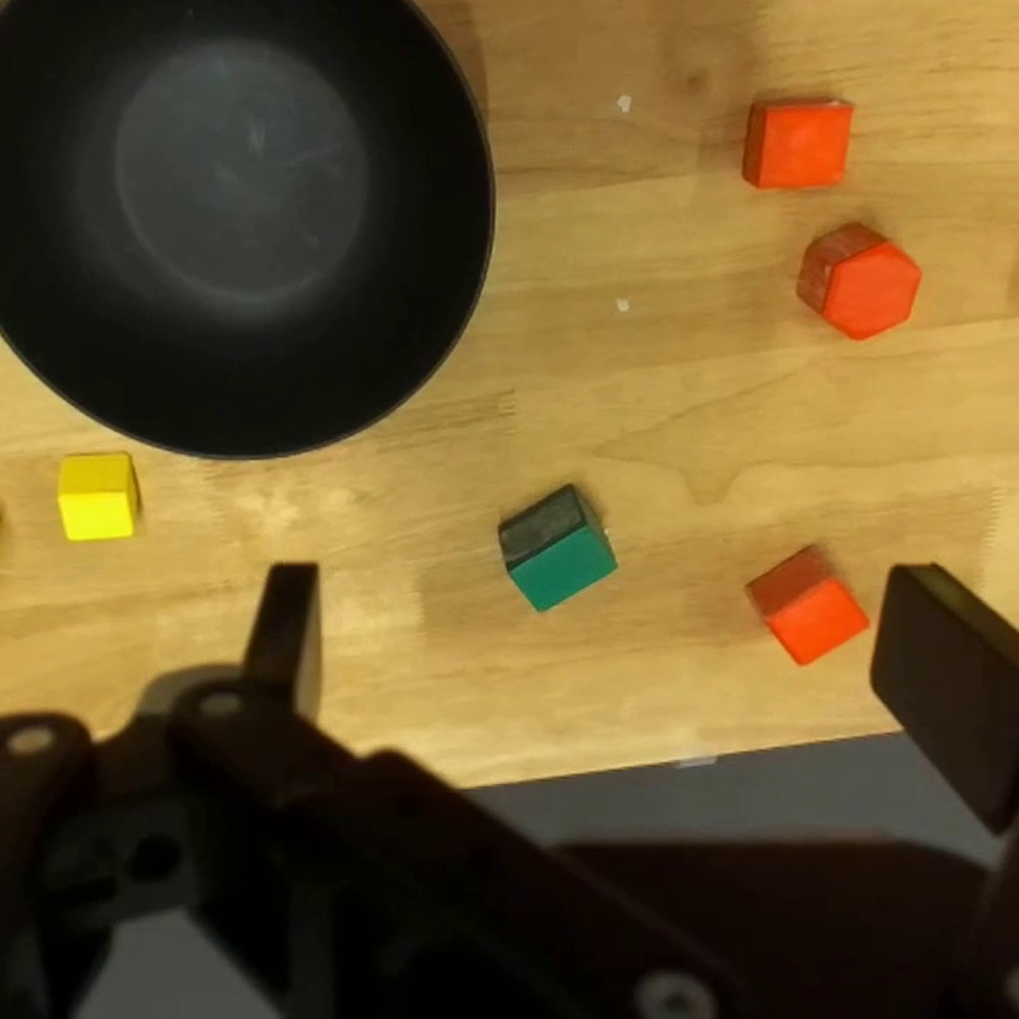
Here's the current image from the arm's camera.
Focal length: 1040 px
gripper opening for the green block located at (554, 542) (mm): 42
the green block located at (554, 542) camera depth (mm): 432
